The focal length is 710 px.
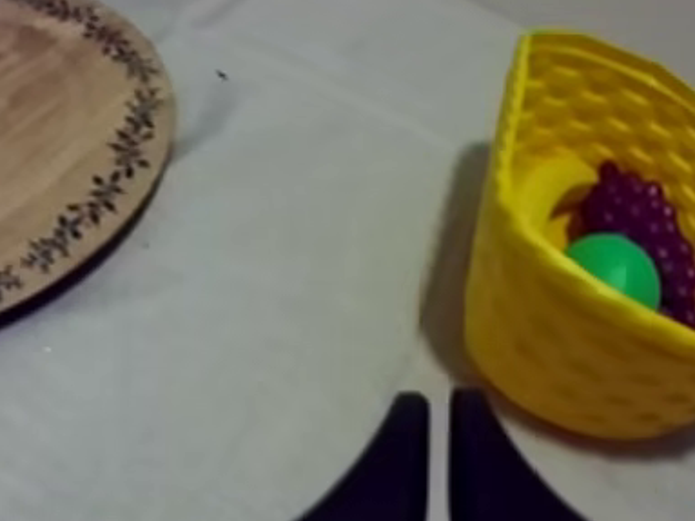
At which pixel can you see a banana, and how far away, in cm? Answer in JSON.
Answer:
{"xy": [550, 184], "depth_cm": 40.9}

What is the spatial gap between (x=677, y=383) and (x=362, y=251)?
0.175 metres

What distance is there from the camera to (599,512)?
30.1 cm

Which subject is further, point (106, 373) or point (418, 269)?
point (418, 269)

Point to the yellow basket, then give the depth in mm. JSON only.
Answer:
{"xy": [601, 354], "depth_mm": 269}

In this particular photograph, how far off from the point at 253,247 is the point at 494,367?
0.133 metres

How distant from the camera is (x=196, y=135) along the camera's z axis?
1.307 ft

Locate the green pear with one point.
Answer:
(617, 267)

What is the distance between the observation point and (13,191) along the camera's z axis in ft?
1.094

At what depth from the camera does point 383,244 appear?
0.382 m

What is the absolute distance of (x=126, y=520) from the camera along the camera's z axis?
25.2 centimetres

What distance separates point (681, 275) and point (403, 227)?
0.527ft

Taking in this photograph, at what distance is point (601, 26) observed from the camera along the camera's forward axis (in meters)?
0.573

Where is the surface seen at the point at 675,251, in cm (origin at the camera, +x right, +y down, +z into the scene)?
(18.8, -0.5, 37.5)

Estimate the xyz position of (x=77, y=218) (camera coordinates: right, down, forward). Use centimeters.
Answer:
(-13.2, -2.0, 32.5)

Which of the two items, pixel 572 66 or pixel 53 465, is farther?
pixel 572 66

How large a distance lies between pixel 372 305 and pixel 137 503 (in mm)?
154

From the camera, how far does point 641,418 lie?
0.983 feet

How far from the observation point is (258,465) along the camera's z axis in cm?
28.2

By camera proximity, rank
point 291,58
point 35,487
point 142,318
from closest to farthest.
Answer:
point 35,487 < point 142,318 < point 291,58
